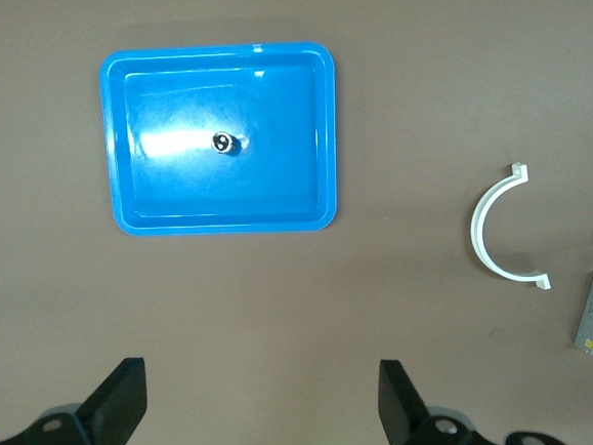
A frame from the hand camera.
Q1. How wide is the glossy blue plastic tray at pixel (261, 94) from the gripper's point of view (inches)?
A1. Approximately 13.1 inches.

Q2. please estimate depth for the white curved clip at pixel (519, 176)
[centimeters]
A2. 57.7 centimeters from the camera.

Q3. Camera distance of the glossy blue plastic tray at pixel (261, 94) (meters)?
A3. That's 0.585 meters.

